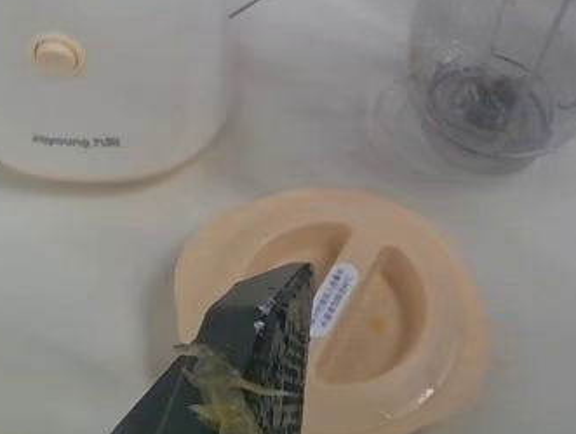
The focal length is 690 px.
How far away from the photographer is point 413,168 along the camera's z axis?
0.37 metres

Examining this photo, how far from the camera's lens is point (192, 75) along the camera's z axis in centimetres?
33.2

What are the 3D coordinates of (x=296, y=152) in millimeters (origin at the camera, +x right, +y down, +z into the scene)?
(6, -35, 375)

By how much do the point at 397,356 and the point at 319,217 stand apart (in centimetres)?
7.5

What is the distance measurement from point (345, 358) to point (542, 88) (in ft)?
0.51

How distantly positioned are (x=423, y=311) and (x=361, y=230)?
4.8 centimetres

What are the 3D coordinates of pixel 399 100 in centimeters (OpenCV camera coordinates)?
(6.7, -7.0, 40.6)

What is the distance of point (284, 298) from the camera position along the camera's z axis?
3.28 inches

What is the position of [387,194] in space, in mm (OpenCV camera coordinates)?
(53, -12, 360)

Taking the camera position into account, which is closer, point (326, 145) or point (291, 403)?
point (291, 403)

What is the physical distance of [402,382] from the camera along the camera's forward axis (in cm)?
27.8

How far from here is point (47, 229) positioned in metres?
0.34

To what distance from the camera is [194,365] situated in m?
0.07

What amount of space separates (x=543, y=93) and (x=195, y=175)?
178 millimetres

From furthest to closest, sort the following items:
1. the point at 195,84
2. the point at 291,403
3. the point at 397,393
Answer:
the point at 195,84 > the point at 397,393 > the point at 291,403

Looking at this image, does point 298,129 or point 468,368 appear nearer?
point 468,368

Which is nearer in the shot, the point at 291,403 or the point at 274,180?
the point at 291,403

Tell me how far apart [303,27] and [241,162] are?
4.85 inches

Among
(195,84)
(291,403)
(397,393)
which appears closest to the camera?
(291,403)

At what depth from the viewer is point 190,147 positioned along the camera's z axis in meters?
0.35

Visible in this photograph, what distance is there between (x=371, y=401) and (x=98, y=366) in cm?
11.3

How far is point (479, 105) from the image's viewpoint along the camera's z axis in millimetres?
335

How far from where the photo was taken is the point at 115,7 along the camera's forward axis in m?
0.29
